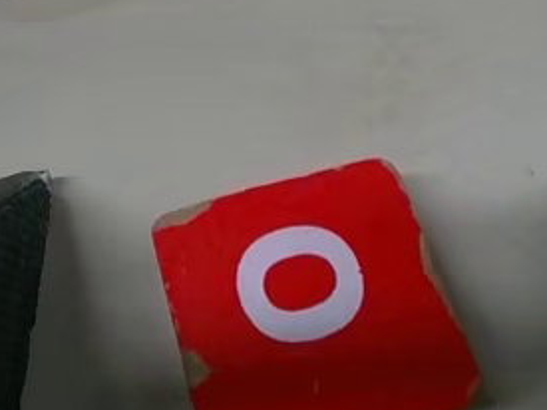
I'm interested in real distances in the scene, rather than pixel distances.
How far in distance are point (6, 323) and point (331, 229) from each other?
0.039 m

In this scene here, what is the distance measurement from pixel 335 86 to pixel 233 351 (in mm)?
38

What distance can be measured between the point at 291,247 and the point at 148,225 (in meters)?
0.018

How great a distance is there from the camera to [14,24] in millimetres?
111

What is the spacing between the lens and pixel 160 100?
0.348 ft

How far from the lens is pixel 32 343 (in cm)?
9.4

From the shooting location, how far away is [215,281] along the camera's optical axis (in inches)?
3.71

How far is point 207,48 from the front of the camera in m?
0.109

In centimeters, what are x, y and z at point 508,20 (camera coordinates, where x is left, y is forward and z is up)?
(-3.3, 11.1, 2.6)

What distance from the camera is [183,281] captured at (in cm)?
9.4

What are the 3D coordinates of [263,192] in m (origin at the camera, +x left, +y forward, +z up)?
(0.001, 0.099, 0.002)

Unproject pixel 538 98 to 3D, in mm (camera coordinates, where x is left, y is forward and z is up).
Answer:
(-35, 106, 14)

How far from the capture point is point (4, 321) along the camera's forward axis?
8.3cm

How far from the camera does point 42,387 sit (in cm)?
9.2

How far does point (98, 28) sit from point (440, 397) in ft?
0.219

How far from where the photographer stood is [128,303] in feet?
0.314
